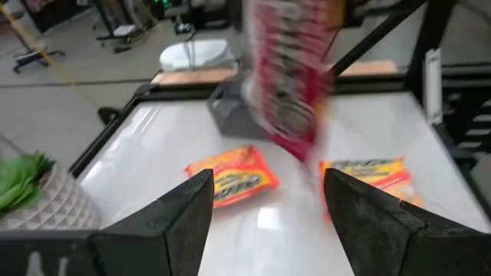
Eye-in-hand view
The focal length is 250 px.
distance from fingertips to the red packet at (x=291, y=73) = 5 centimeters
